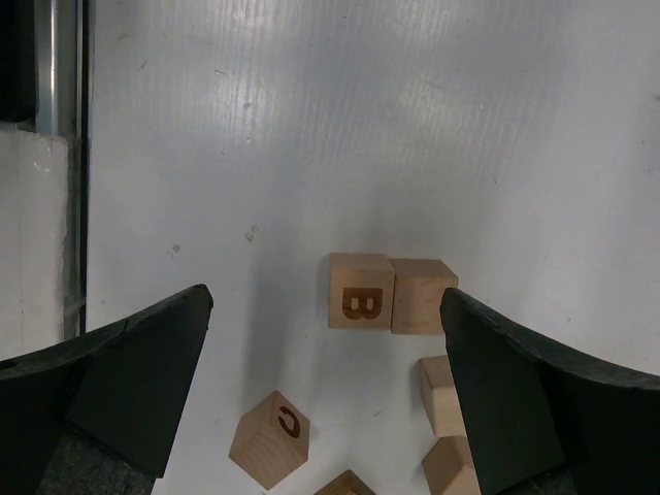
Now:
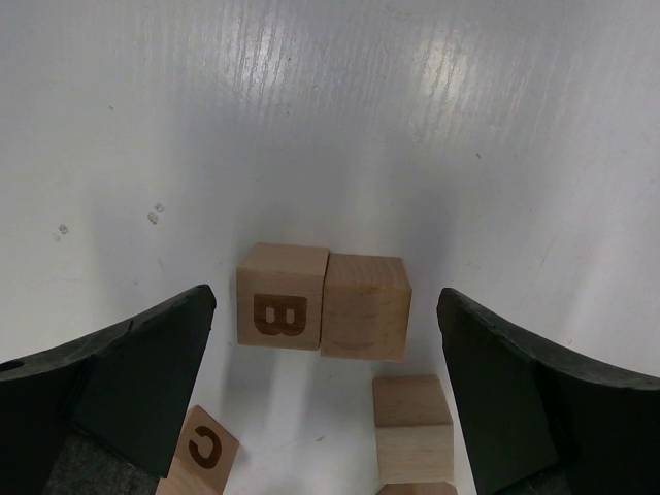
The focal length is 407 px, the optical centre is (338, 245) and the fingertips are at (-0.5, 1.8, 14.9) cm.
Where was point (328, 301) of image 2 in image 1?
[398, 290]
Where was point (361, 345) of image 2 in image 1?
[422, 324]
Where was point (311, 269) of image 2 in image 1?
[384, 267]
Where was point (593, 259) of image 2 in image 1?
[581, 254]
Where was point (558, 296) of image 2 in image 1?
[558, 284]
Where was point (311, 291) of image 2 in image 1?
[386, 283]
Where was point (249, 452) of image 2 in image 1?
[318, 428]
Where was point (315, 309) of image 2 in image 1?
[389, 297]
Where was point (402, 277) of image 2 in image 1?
[448, 271]
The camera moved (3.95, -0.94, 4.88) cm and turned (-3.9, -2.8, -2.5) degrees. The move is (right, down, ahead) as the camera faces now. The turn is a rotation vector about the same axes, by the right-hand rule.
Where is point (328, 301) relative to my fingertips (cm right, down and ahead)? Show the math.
In image 1: (398, 290)
Lens distortion: small
With the camera's turn undone = (398, 290) rotated by (3.9, 2.8, 2.5) degrees = (417, 265)
Parallax in x = 417 - 328 = 89 px
Pixels from centre = 417 - 338 = 79 px
Depth = (focal length × move right - pixels from centre × move ahead) / parallax = (407 × 3.95 - 79 × 4.88) / 89 = (1607.65 - 385.52) / 89 = 1222.13 / 89 = 13.7 cm
Right of the camera = (x - centre x) × depth / focal length = (328 - 338) × 13.7 / 407 = -0.3 cm
Down from the camera = (y - centre y) × depth / focal length = (301 - 245) × 13.7 / 407 = 1.9 cm
Offset = (right, down, depth) - fingertips = (-0.3, 1.9, 13.7) - (-0.5, 1.8, 14.9) = (0.2, 0.1, -1.2) cm
Is that point where the fingertips would close? yes
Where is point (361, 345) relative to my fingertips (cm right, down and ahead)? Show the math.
In image 1: (422, 324)
Lens distortion: small
With the camera's turn undone = (422, 324) rotated by (3.9, 2.8, 2.5) degrees = (439, 300)
Parallax in x = 439 - 361 = 78 px
Pixels from centre = 439 - 338 = 101 px
Depth = (focal length × move right - pixels from centre × move ahead) / parallax = (407 × 3.95 - 101 × 4.88) / 78 = (1607.65 - 492.88) / 78 = 1114.77 / 78 = 14.3 cm
Right of the camera = (x - centre x) × depth / focal length = (361 - 338) × 14.3 / 407 = 0.8 cm
Down from the camera = (y - centre y) × depth / focal length = (345 - 245) × 14.3 / 407 = 3.5 cm
Offset = (right, down, depth) - fingertips = (0.8, 3.5, 14.3) - (-0.5, 1.8, 14.9) = (1.3, 1.7, -0.6) cm
Is that point where the fingertips would close? yes
